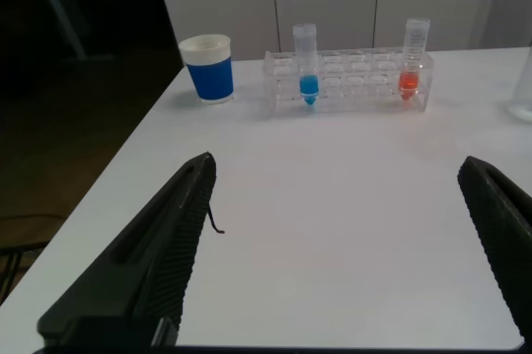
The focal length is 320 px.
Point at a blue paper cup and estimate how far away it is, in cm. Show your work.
Location: (206, 54)
Edge pixels: (204, 34), (207, 102)
Apparent size = sqrt((207 - 204)^2 + (102 - 34)^2) = 68 px
Real size ≈ 10.8 cm
Depth = focal length * real size / apparent size = 320 * 10.8 / 68 = 50.8 cm
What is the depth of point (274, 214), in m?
0.33
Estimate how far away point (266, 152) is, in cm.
41.6
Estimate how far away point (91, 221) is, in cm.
33.8
